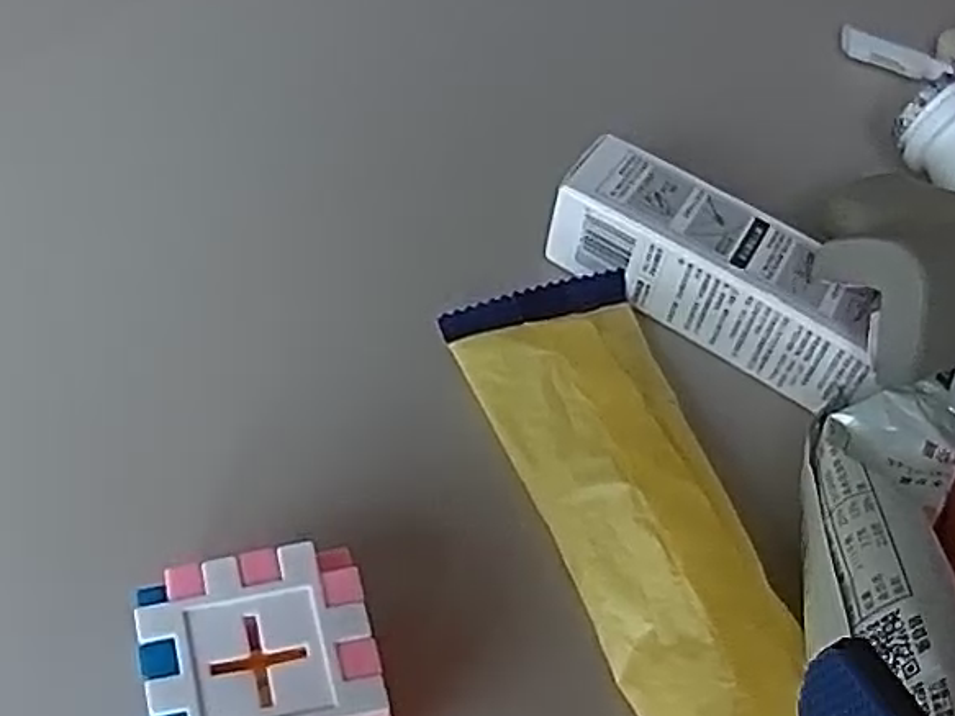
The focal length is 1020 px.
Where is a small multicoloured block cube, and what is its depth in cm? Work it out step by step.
Position in the image: (257, 656)
Edges: (145, 705), (378, 658)
Apparent span = √((378 − 145)² + (705 − 658)²) = 238 px
Real span ≈ 4.0 cm
Depth = focal length × real span ÷ apparent span = 1020 × 4.0 ÷ 238 = 17.1 cm
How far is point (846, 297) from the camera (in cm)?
22.4
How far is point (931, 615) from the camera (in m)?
0.150
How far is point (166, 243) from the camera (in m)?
0.261
